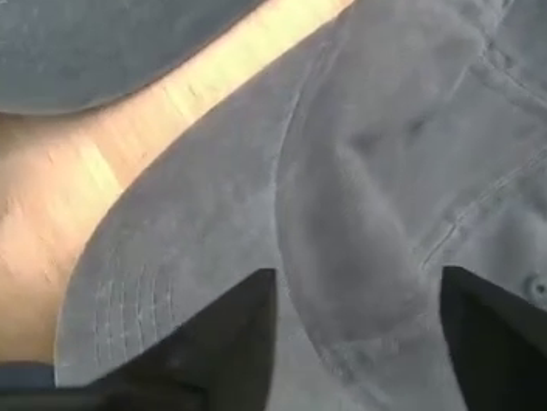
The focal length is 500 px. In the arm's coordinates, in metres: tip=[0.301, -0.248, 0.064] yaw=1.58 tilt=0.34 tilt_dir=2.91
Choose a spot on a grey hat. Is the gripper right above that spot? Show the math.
Grey hat: pixel (28, 14)
Going straight down, the gripper lands at: (337, 261)
Offset right in the image: about -0.085 m
Offset up in the image: about 0.068 m
Image right, in the arm's axes = (cos(yaw), sin(yaw)) = (cos(1.58), sin(1.58)) = (-0.009, 1.000)
Image up, in the arm's axes = (-sin(yaw), cos(yaw)) = (-1.000, -0.009)
Move = offset right * image right + offset up * image up = -0.085 * (-0.009, 1.000) + 0.068 * (-1.000, -0.009) = (-0.067, -0.086) m
New position = tip + move = (0.301, -0.248) + (-0.067, -0.086) = (0.234, -0.334) m
Length of the move = sqrt((-0.067)^2 + (-0.086)^2) = 0.109 m
Lined up (within 0.02 m)? 0.109 >= 0.02, so no
